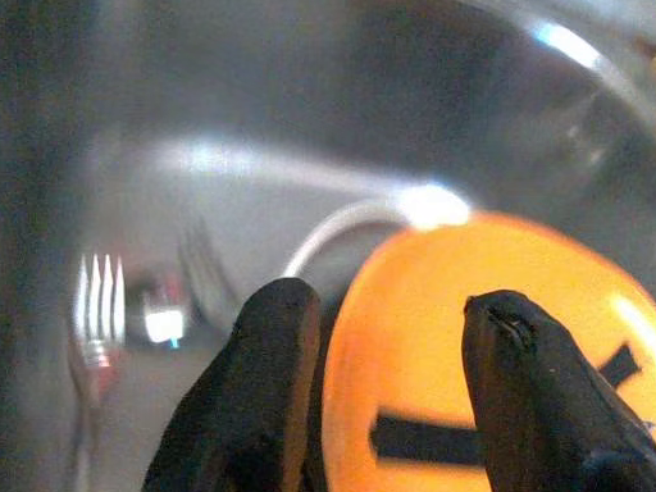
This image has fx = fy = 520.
Pixel (376, 478) lies at a distance from the metal fork located at (99, 303) of about 16.3cm.
Taking depth into account, pixel (605, 117) and pixel (358, 402) are 25.5cm apart.
In this image, the depth of the metal fork located at (99, 303) is roughly 24.9cm.
Along the camera's viewing axis, pixel (358, 402) is 16.0cm out.
